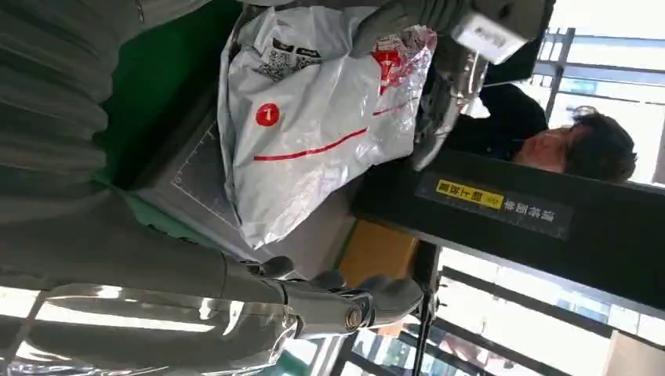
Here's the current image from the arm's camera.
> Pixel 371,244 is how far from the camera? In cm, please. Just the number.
65.8
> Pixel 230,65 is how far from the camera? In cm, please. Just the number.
24.2
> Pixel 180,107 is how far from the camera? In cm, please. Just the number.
26.8
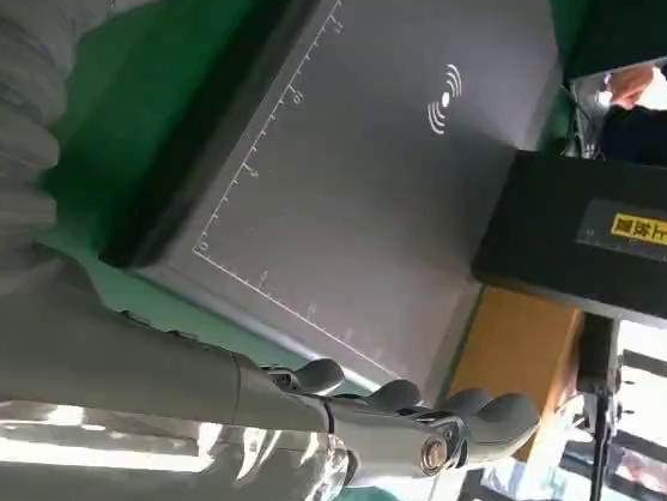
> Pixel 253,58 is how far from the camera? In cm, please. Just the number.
27.4
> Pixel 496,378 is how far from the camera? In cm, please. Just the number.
60.0
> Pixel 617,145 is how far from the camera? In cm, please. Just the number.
91.8
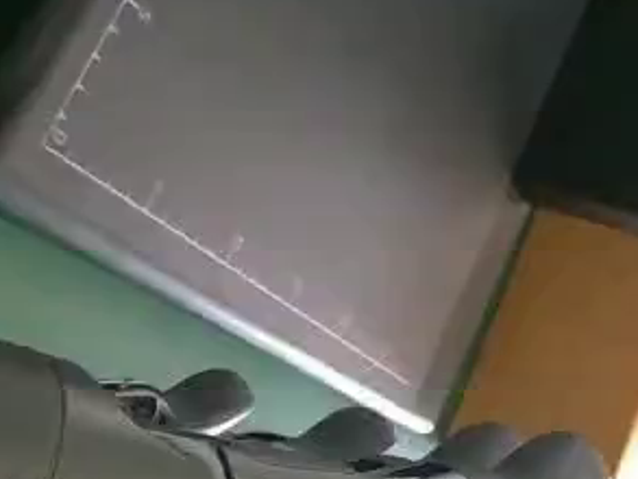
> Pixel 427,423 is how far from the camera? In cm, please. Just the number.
55.3
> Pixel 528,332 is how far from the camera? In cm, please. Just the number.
65.6
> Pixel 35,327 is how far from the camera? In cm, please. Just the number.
32.8
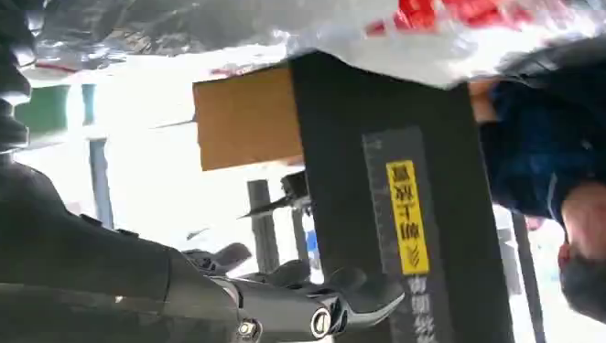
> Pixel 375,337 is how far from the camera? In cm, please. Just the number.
32.2
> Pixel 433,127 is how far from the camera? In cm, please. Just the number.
32.6
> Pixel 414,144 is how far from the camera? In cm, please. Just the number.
32.7
